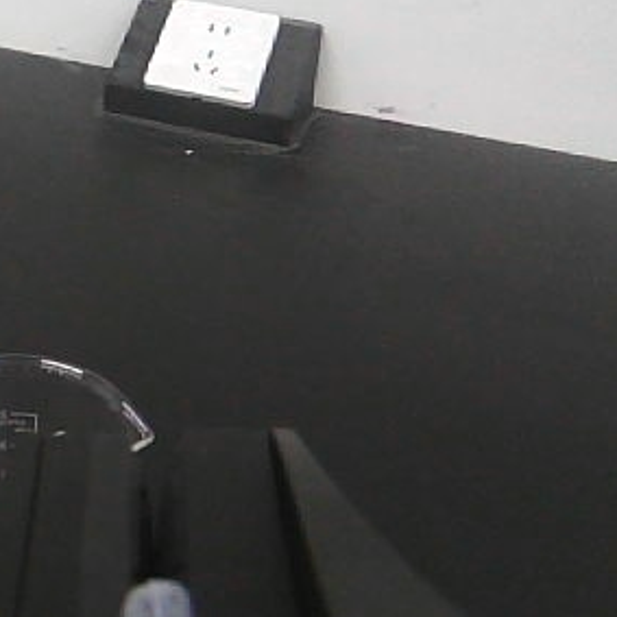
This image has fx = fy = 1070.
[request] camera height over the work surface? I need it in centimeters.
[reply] 31.5
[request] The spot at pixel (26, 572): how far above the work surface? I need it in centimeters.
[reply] 24.4
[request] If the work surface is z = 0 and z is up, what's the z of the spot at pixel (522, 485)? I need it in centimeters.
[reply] 0.0
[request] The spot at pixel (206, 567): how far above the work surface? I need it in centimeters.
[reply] 24.4
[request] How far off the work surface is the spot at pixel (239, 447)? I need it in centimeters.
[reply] 24.2
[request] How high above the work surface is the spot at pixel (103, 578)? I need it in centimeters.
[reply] 24.5
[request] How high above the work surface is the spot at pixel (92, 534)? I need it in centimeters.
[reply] 24.4
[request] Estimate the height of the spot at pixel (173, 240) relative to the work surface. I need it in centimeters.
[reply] 0.0
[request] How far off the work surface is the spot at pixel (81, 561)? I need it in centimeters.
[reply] 24.5
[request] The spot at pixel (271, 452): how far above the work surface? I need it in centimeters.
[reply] 24.2
